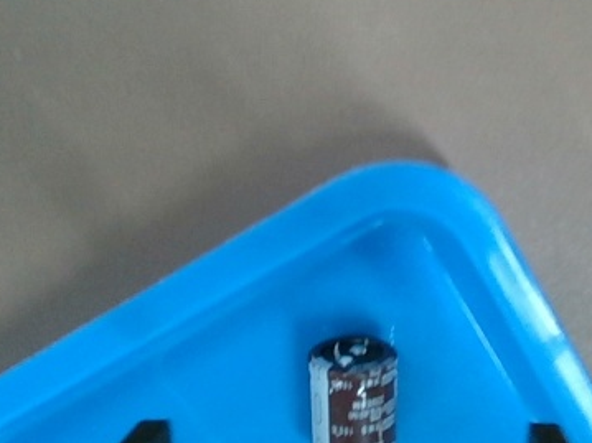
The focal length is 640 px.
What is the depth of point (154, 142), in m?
0.214
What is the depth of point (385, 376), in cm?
20.4
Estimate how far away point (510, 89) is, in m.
0.213
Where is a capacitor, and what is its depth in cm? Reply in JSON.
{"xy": [353, 368], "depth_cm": 20.2}
